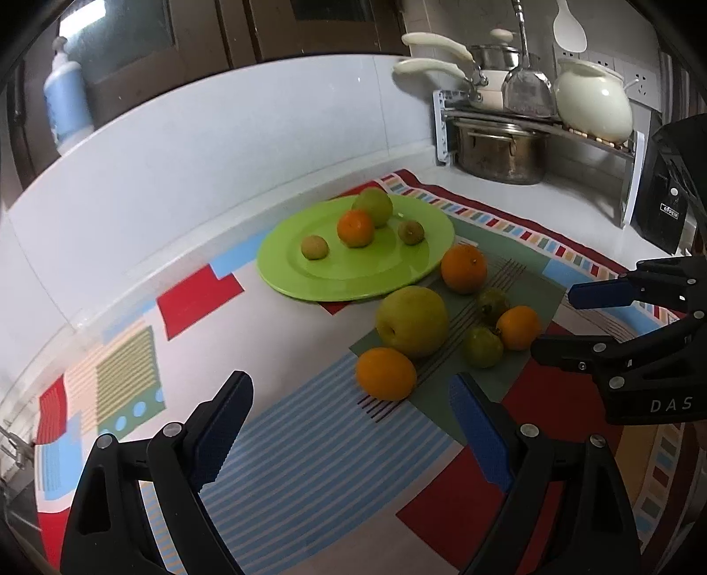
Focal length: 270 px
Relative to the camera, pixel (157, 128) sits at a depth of 210 millimeters.
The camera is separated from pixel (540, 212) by 318 millimeters.
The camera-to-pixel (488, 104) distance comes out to 348 millimeters.
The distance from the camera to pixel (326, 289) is 237 millimeters.
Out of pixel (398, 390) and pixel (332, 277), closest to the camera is pixel (398, 390).
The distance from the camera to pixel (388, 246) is 290 millimeters.
